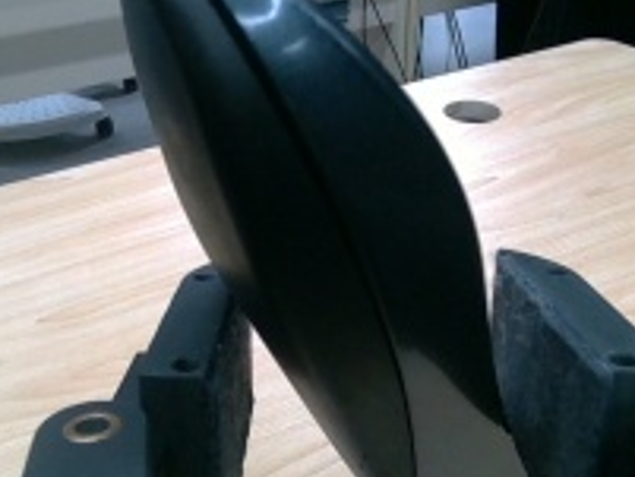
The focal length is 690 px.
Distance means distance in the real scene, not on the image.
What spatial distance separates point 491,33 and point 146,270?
166.4 centimetres

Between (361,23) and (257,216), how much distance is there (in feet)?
5.584

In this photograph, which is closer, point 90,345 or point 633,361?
point 633,361

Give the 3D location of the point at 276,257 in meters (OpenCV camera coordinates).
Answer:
(-0.004, 0.002, 0.073)

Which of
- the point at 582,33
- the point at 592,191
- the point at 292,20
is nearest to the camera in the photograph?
the point at 292,20

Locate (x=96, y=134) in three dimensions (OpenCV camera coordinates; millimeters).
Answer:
(-626, -293, 1940)

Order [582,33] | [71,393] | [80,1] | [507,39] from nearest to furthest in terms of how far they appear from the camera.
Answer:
[71,393]
[80,1]
[582,33]
[507,39]

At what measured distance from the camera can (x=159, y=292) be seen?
1.320ft

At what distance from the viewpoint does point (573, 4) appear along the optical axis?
144.7cm

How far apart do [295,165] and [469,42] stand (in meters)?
1.943

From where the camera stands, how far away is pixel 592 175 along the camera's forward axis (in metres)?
0.504

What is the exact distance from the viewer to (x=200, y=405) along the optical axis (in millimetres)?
72

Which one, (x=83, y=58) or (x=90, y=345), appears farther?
(x=83, y=58)

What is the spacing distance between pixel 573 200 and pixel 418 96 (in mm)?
210

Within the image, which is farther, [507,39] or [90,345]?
[507,39]

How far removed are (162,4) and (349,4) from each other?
166.8 centimetres

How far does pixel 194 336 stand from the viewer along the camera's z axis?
8.0 cm

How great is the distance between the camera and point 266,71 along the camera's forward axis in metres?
0.067

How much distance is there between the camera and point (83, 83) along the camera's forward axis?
1.496 meters

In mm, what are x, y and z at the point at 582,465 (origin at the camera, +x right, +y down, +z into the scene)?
(29, 25, 75)

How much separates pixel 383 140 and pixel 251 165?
14 mm

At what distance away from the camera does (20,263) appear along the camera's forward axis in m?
0.428

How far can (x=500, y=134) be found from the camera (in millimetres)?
566
